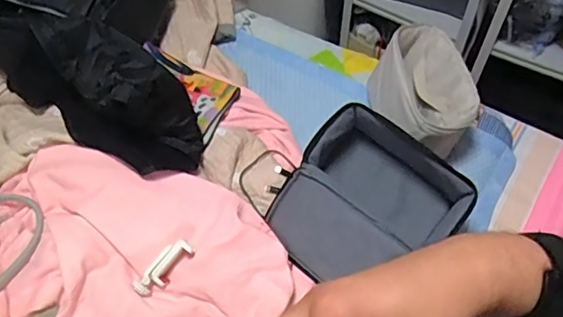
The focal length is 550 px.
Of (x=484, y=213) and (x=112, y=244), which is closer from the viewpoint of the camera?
(x=112, y=244)

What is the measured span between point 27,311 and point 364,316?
28.33 inches

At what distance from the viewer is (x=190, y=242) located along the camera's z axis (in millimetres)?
860

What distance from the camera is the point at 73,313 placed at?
82.1 centimetres

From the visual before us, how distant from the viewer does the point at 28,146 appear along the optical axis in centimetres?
95.2

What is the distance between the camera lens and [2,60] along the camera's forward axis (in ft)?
3.323

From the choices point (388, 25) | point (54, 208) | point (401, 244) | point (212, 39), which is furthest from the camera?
point (388, 25)

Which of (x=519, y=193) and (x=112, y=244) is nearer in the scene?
(x=112, y=244)

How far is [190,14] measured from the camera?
47.76 inches

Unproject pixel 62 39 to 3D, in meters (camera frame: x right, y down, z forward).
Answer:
(-0.362, -0.196, 0.907)

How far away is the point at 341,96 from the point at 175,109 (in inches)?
14.17

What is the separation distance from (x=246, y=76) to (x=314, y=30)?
0.935 m

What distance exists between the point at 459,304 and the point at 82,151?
74.4 cm

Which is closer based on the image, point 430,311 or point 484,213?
point 430,311

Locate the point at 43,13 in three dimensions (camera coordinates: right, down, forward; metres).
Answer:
(-0.422, -0.257, 0.973)

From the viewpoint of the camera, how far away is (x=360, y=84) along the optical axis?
3.728ft

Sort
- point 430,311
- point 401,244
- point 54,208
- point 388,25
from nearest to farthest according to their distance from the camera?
point 430,311
point 401,244
point 54,208
point 388,25

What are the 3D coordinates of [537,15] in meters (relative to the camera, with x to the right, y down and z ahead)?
(0.670, -0.374, 1.435)

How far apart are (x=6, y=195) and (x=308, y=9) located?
1.286m

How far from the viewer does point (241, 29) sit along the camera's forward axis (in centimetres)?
123.9

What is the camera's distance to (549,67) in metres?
1.500

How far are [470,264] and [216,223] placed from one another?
1.955 feet

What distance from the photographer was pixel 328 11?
6.027 ft
